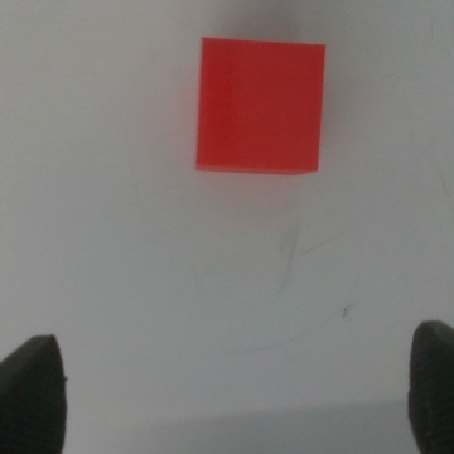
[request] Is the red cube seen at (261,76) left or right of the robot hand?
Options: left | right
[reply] right
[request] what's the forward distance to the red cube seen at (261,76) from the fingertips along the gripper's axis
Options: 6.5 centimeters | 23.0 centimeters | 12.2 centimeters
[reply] 12.2 centimeters
